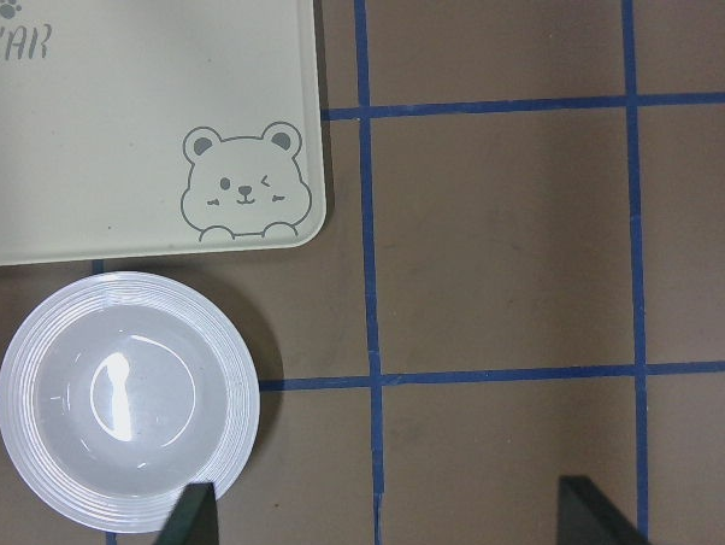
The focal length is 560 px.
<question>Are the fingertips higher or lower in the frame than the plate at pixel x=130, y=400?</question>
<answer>Lower.</answer>
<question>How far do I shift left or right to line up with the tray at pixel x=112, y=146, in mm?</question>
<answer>Left: 216 mm.</answer>
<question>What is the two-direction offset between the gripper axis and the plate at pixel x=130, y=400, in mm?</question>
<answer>Left: 202 mm; down: 73 mm.</answer>
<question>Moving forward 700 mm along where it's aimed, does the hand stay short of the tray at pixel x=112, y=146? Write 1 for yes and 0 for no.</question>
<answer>0</answer>
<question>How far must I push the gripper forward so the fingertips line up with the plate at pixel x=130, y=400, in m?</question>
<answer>0.334 m.</answer>
